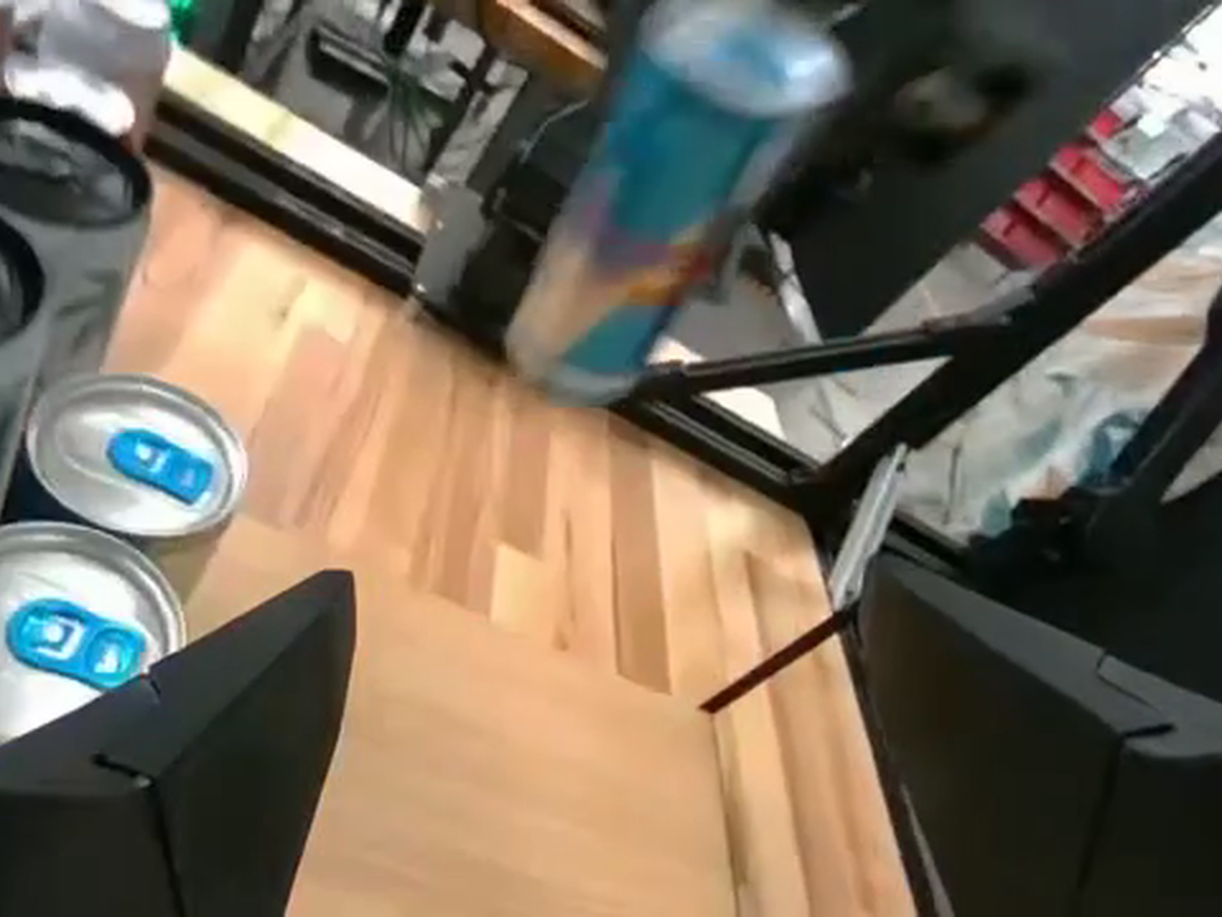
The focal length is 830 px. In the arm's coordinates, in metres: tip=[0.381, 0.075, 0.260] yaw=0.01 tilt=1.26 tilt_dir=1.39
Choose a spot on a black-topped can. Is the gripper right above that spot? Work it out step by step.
Black-topped can: pixel (16, 154)
Going straight down, the gripper lands: below the image
Offset right in the image ≈ -0.128 m
Offset up in the image ≈ 0.150 m
Image right, in the arm's axes = (cos(yaw), sin(yaw)) = (cos(0.01), sin(0.01)) = (1.000, 0.010)
Image up, in the arm's axes = (-sin(yaw), cos(yaw)) = (-0.010, 1.000)
Move = offset right · image right + offset up · image up = -0.128 · (1.000, 0.010) + 0.150 · (-0.010, 1.000) = (-0.130, 0.149) m
New position = tip + move = (0.381, 0.075) + (-0.130, 0.149) = (0.251, 0.224) m
Length of the move = √((-0.130)² + 0.149²) = 0.198 m
Lined up (within 0.02 m)? 0.198 ≥ 0.02, so no
